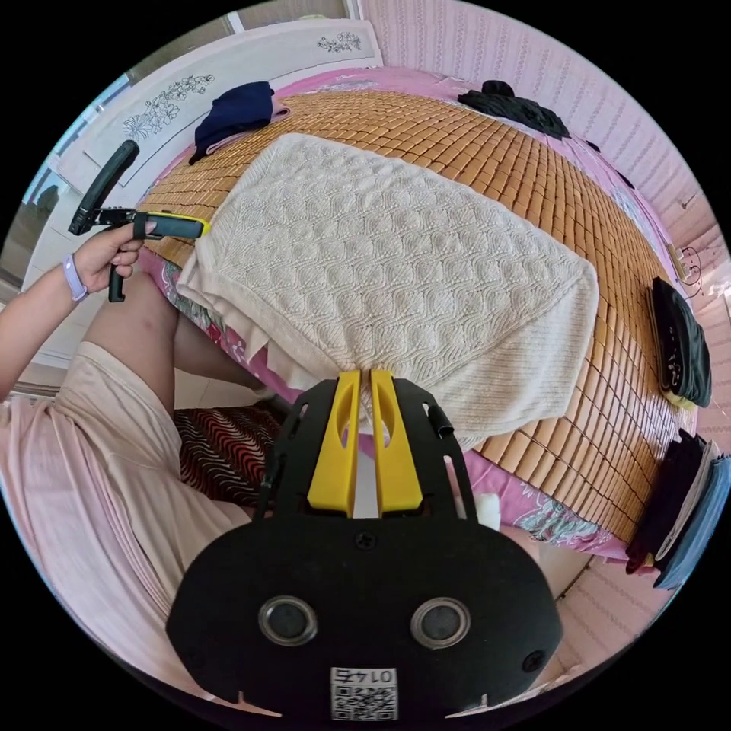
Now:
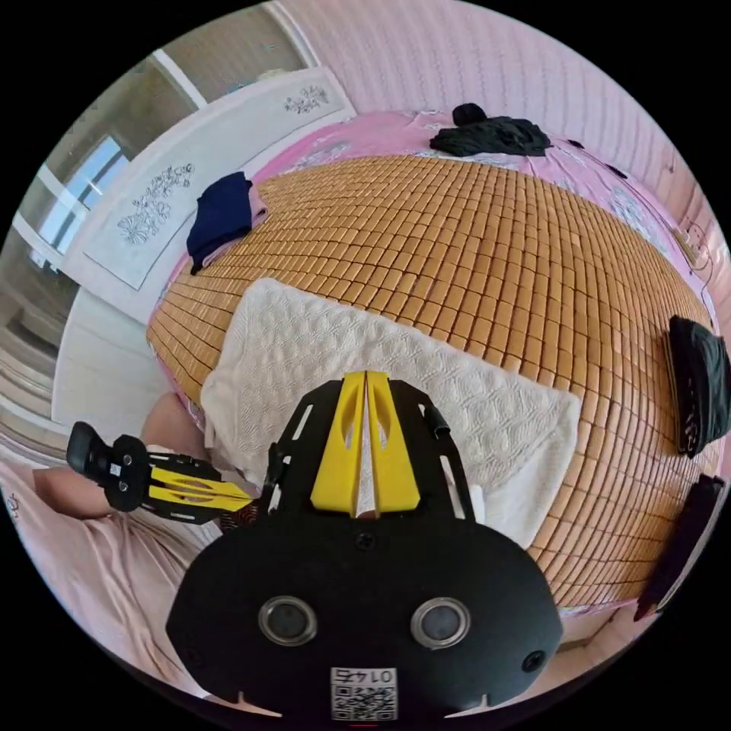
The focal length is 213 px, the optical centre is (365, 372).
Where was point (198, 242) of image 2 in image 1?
[210, 129]
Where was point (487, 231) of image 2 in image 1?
[505, 160]
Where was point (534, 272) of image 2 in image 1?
[542, 196]
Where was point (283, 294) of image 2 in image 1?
[319, 142]
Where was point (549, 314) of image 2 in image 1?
[555, 224]
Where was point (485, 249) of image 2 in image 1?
[503, 168]
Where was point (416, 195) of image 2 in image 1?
[443, 123]
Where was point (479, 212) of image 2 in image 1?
[499, 147]
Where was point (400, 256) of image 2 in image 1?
[429, 151]
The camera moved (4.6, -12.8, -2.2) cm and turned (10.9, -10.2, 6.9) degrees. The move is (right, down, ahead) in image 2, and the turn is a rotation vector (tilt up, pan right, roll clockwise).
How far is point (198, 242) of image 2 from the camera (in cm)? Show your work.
Match in image 1: (210, 129)
Lens distortion: too large to triangulate
Depth ≈ 36.9 cm
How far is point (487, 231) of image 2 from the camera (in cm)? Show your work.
Match in image 1: (505, 160)
Lens distortion: too large to triangulate
Depth ≈ 23.7 cm
